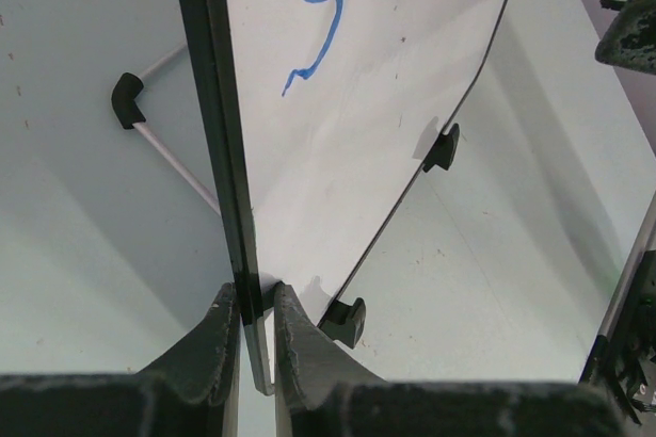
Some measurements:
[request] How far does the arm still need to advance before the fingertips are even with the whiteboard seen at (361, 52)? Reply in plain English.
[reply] The approach depth from the fingertips to the whiteboard seen at (361, 52) is about 0.044m.
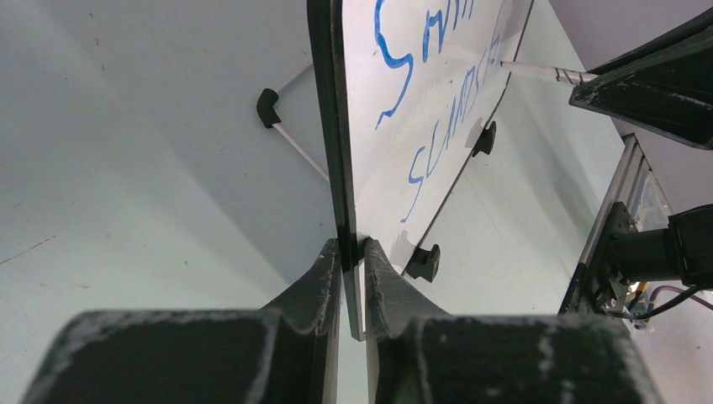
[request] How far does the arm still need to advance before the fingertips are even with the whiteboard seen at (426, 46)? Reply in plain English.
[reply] The approach depth from the fingertips to the whiteboard seen at (426, 46) is about 0.044m.
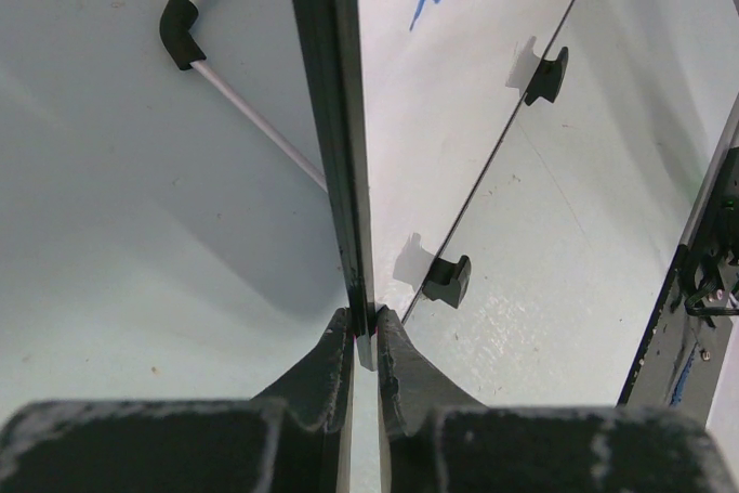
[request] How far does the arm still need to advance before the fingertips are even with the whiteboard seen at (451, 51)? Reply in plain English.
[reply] The approach depth from the fingertips to the whiteboard seen at (451, 51) is about 0.168m.
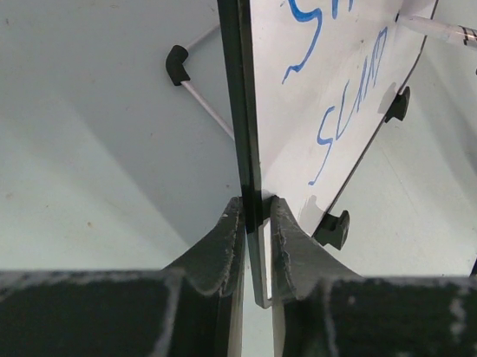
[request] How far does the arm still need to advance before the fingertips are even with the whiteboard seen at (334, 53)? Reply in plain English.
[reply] The approach depth from the fingertips to the whiteboard seen at (334, 53) is about 0.049m.
